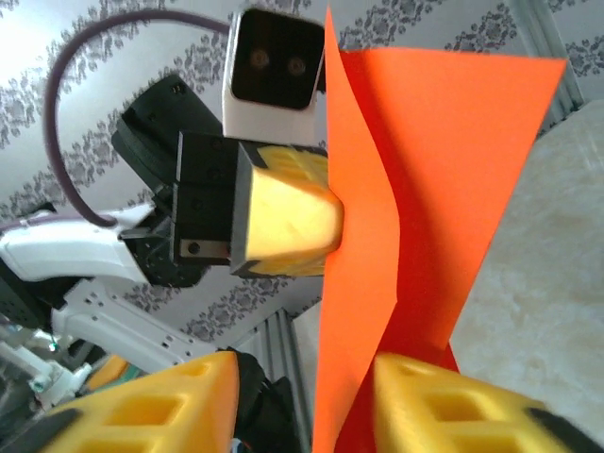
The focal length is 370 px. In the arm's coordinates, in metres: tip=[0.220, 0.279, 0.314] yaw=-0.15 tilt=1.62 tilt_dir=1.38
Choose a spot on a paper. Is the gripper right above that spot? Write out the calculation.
Paper: at (444, 142)
Going straight down, the gripper lands at: (331, 399)
Error right in the picture ≈ 0.058 m
Error up in the picture ≈ 0.011 m
Picture right, in the arm's axes = (cos(yaw), sin(yaw)) = (cos(-0.15), sin(-0.15)) = (0.989, -0.149)
Picture up, in the arm's axes = (-sin(yaw), cos(yaw)) = (0.149, 0.989)
Move = error right × picture right + error up × picture up = 0.058 × (0.989, -0.149) + 0.011 × (0.149, 0.989) = (0.059, 0.002) m
Goal = tip + move = (0.220, 0.279) + (0.059, 0.002) = (0.279, 0.281) m
Length of the move = √(0.059² + 0.002²) = 0.059 m
Lined up (within 0.02 m)? 0.059 ≥ 0.02, so no
